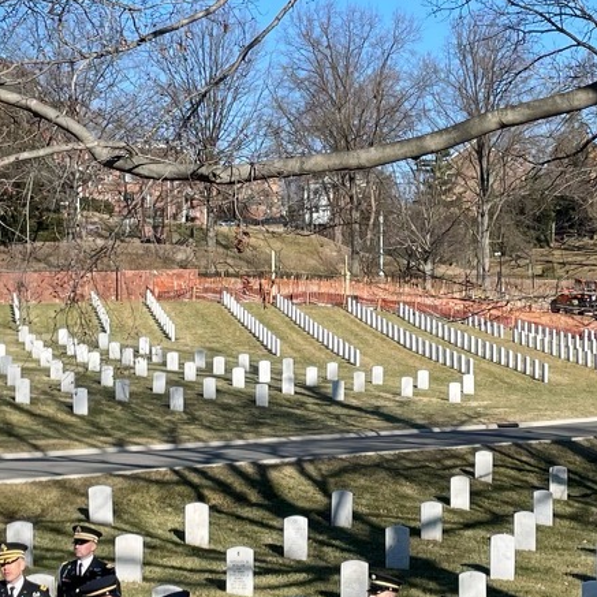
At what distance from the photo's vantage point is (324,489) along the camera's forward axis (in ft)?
78.6

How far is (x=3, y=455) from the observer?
2521 centimetres

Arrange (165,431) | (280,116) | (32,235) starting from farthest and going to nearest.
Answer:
(165,431), (280,116), (32,235)

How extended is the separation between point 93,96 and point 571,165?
329 cm

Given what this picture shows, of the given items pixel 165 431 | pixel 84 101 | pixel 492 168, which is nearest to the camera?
pixel 84 101

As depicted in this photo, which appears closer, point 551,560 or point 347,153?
point 347,153

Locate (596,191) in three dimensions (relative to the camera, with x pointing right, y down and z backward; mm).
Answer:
(1995, -718, -9931)

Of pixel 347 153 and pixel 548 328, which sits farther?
pixel 548 328

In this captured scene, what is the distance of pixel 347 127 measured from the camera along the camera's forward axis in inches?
522

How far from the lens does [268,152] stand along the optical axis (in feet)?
31.3

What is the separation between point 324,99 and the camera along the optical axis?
667 inches

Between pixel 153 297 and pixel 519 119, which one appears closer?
pixel 519 119

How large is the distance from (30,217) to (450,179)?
12.6 m

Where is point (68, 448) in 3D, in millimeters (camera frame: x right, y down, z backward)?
(-3923, 2593, -26249)

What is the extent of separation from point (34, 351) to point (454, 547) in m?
19.2

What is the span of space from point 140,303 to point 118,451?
24.5 metres

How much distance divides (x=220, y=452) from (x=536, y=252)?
1185cm

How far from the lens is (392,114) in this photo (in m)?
16.1

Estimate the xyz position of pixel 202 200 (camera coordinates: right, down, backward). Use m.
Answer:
(-0.45, -0.47, -7.29)

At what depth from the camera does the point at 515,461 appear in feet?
86.6

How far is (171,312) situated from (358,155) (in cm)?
4456

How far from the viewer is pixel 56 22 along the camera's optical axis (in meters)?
7.22

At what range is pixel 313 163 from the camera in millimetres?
6021
